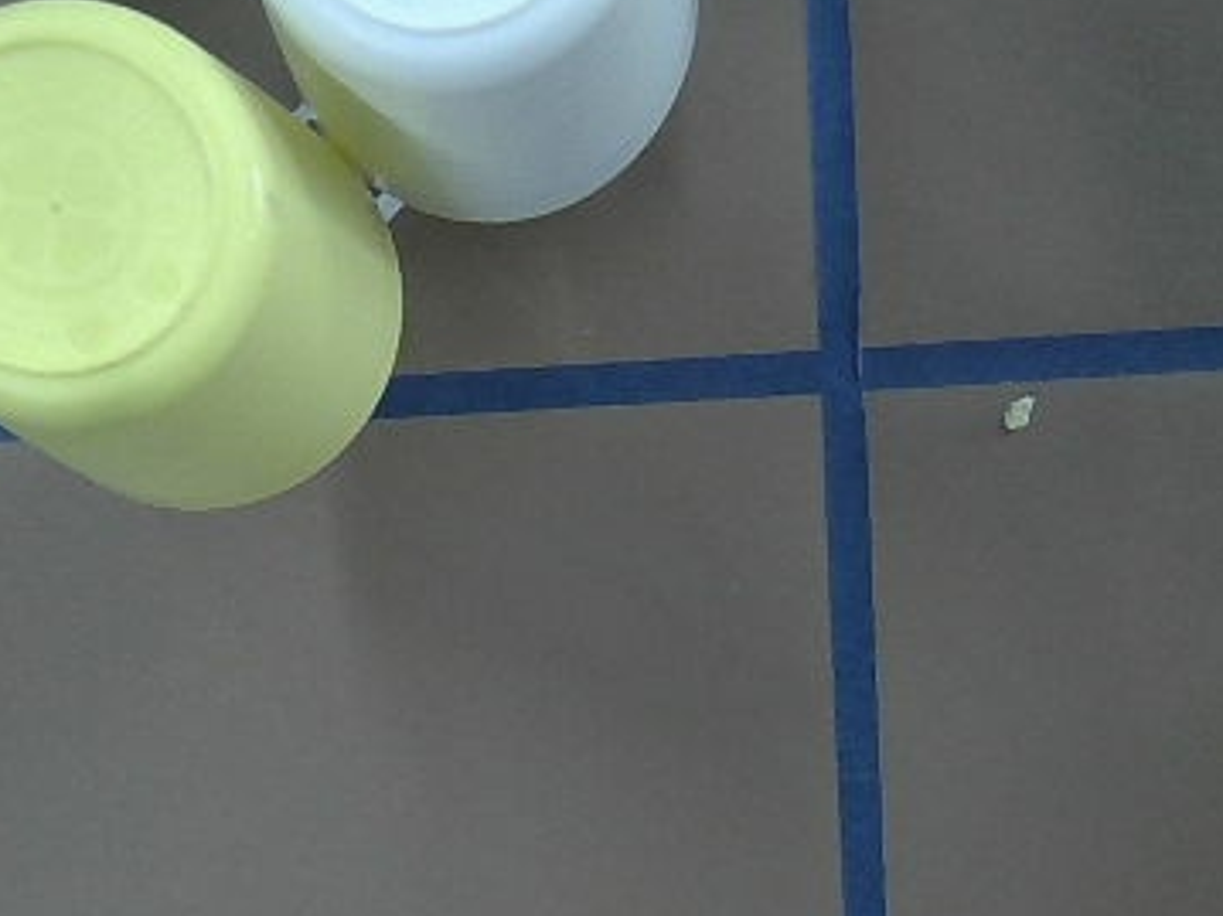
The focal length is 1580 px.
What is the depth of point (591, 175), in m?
0.275
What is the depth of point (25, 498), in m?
0.372
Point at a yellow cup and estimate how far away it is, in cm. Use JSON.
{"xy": [114, 246], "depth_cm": 21.1}
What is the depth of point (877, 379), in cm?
36.1
